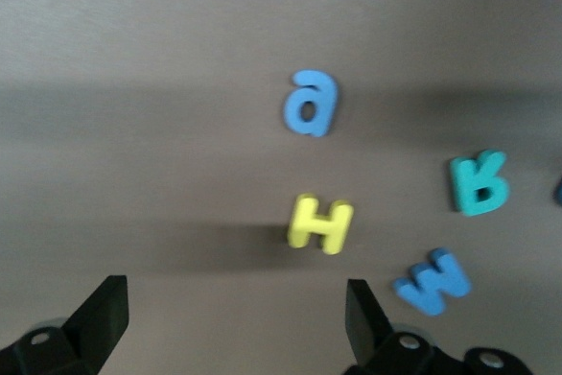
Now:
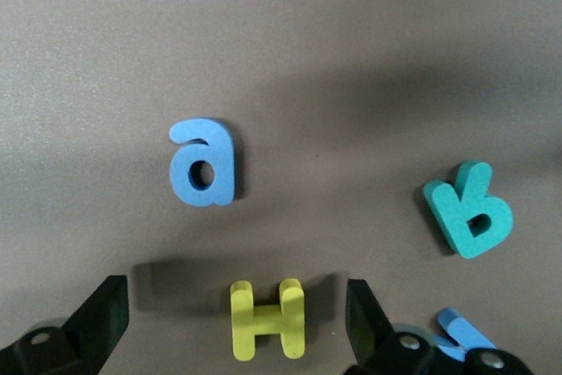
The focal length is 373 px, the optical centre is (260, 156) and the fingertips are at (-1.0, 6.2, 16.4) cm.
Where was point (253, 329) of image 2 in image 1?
[308, 227]
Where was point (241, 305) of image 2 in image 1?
[305, 209]
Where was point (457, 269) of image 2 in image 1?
[458, 222]
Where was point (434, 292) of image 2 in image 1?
[437, 235]
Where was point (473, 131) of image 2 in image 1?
[500, 129]
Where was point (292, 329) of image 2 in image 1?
[337, 234]
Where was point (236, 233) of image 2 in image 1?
[316, 159]
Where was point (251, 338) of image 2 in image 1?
[305, 233]
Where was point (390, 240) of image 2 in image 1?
[418, 191]
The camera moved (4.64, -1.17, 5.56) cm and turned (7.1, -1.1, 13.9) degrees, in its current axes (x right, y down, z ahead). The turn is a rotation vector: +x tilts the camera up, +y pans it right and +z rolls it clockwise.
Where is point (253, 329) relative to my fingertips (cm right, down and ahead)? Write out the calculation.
Same point in image 1: (308, 227)
Lens distortion: small
Without the rotation = (308, 227) rotated by (-7.1, 1.1, -13.9) degrees = (339, 261)
Parallax in x = 339 - 253 = 86 px
Pixels from centre = 339 - 260 = 79 px
Depth = (focal length * move right - pixels from centre * move ahead) / parallax = (373 * 4.64 - 79 * 5.56) / 86 = (1730.72 - 439.24) / 86 = 1291.48 / 86 = 15.0 cm
Right of the camera = (x - centre x) * depth / focal length = (253 - 260) * 15.0 / 373 = -0.3 cm
Down from the camera = (y - centre y) * depth / focal length = (329 - 156) * 15.0 / 373 = 7.0 cm
Offset = (right, down, depth) - fingertips = (-0.3, 7.0, 15.0) - (-1.0, 6.2, 16.4) = (0.7, 0.8, -1.4) cm
If I closed now, would that point be between the fingertips? yes
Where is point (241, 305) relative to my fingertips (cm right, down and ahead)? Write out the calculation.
Same point in image 1: (305, 209)
Lens distortion: small
Without the rotation = (305, 209) rotated by (-7.1, 1.1, -13.9) degrees = (331, 243)
Parallax in x = 331 - 241 = 90 px
Pixels from centre = 331 - 260 = 71 px
Depth = (focal length * move right - pixels from centre * move ahead) / parallax = (373 * 4.64 - 71 * 5.56) / 90 = (1730.72 - 394.76) / 90 = 1335.96 / 90 = 14.8 cm
Right of the camera = (x - centre x) * depth / focal length = (241 - 260) * 14.8 / 373 = -0.8 cm
Down from the camera = (y - centre y) * depth / focal length = (305 - 156) * 14.8 / 373 = 5.9 cm
Offset = (right, down, depth) - fingertips = (-0.8, 5.9, 14.8) - (-1.0, 6.2, 16.4) = (0.2, -0.3, -1.6) cm
If I closed now, would that point be between the fingertips? yes
